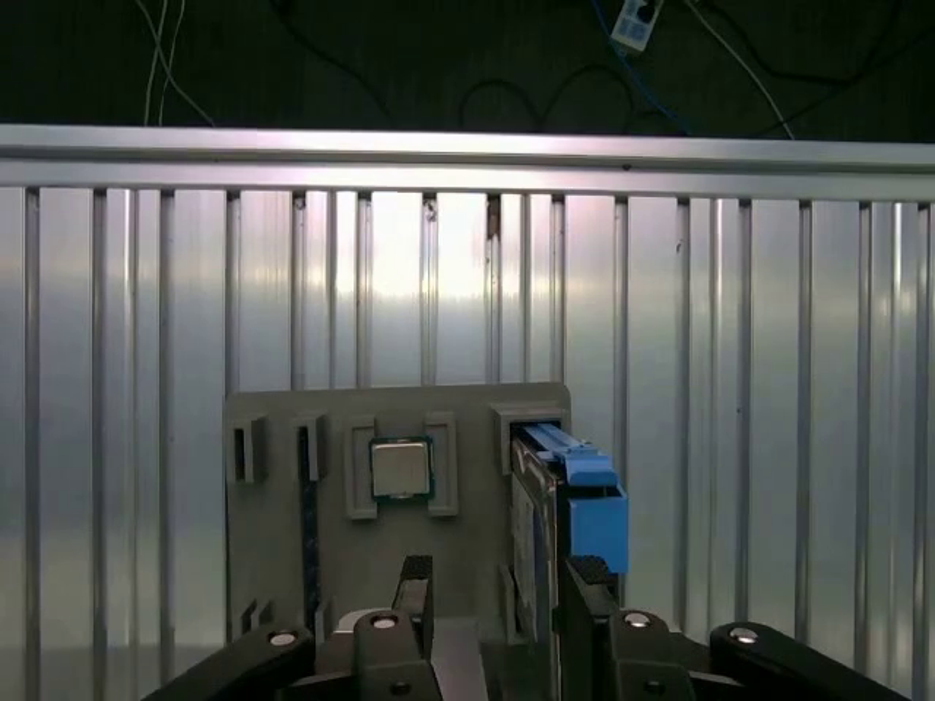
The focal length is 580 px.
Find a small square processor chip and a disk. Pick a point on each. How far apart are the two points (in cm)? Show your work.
Small square processor chip: at (398, 470), depth ≈ 33.6 cm
Disk: at (573, 504), depth ≈ 19.9 cm
Difference across the image ≈ 7.7 cm
Depth difference = 33.6 - 19.9 = 13.7 cm
Straight-line distance = sqrt(difference across the image^2 + depth difference^2) = sqrt(7.7^2 + 13.7^2) = 15.7 cm
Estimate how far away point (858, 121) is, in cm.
122.9
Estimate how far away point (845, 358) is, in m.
0.37
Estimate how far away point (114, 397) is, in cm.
35.0
